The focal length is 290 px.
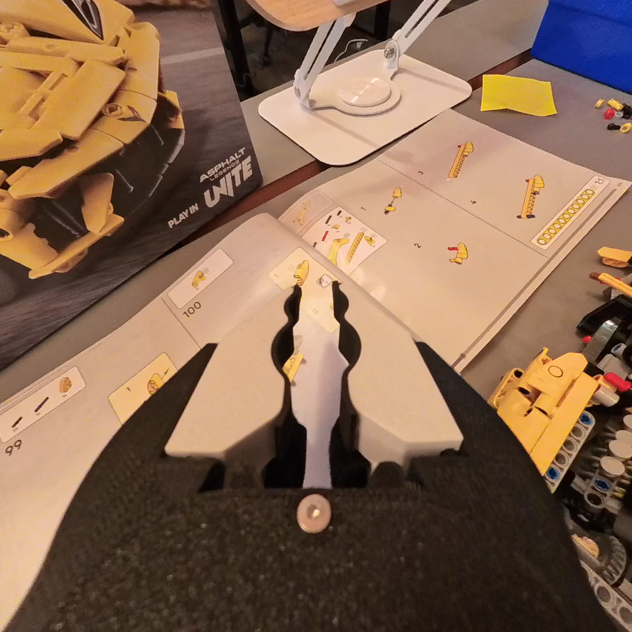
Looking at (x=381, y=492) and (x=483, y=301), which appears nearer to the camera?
(x=381, y=492)

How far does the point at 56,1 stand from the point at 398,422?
235 mm

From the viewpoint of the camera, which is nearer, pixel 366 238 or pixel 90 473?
pixel 90 473

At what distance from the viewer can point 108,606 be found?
0.04 meters

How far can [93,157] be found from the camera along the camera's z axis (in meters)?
0.18

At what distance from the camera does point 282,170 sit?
0.979 ft

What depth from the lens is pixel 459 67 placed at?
1.211 ft

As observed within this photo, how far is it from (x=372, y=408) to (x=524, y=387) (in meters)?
0.12

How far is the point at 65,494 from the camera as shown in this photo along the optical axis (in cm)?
17.2

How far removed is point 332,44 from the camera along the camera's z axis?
0.818 feet

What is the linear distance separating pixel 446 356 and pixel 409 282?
60 millimetres

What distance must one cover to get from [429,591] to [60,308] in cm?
27.2

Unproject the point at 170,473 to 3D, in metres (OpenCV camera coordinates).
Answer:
(-0.029, 0.032, 0.060)

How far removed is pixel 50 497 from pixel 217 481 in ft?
0.61

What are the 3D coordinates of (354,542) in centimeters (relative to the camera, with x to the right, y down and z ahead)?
(0.6, 3.6, 4.6)

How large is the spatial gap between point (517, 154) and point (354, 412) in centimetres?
34.0

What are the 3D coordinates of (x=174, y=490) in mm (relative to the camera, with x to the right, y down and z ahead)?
(-27, 34, 57)

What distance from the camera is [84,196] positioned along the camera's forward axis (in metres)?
0.19

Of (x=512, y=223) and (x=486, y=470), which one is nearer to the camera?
(x=486, y=470)

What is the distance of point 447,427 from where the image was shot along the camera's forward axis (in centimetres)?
6.8

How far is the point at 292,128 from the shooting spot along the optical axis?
1.072ft

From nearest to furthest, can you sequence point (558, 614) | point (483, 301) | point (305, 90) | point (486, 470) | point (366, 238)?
point (558, 614) → point (486, 470) → point (483, 301) → point (366, 238) → point (305, 90)

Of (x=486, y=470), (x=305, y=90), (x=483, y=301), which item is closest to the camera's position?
(x=486, y=470)
